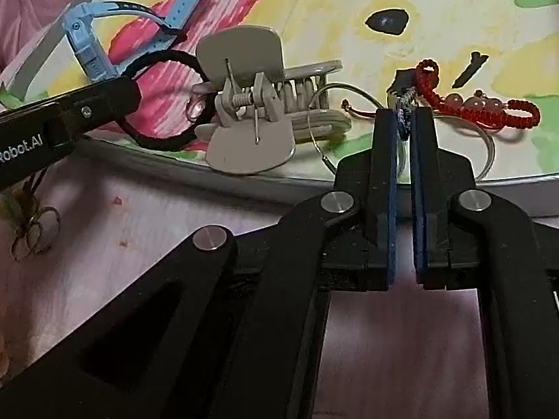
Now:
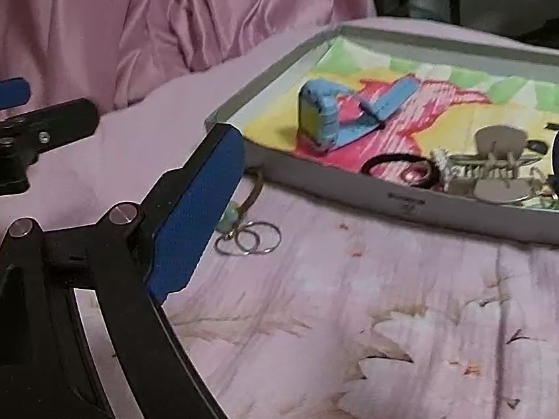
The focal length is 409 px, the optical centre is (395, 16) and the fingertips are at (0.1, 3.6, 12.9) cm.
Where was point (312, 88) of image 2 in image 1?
[64, 23]
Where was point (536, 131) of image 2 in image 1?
out of view
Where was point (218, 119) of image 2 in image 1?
[9, 86]
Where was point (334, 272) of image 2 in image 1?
[101, 272]
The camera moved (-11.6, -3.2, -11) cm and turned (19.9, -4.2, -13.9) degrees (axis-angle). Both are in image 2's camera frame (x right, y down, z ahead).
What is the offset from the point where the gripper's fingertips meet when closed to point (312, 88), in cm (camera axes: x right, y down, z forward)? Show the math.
Match in image 1: (64, 23)
Lens distortion: too large to triangulate
Estimated depth ≈ 29.5 cm
Right of the camera ≈ -6.1 cm
Down from the camera ≈ 5.3 cm
Offset = (right, down, depth) − fingertips = (-6.1, 5.3, 29.5) − (0.1, 3.6, 12.9) = (-6.2, 1.7, 16.6) cm
Would closing now pinch that exact spot? no
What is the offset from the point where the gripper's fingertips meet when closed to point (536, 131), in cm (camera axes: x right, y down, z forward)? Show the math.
Match in image 1: out of view, so can't triangulate
Estimated depth ≈ 33.8 cm
Right of the camera ≈ 12.5 cm
Down from the camera ≈ 10.2 cm
Offset = (right, down, depth) − fingertips = (12.5, 10.2, 33.8) − (0.1, 3.6, 12.9) = (12.4, 6.6, 20.9) cm
Would closing now pinch that exact spot? no
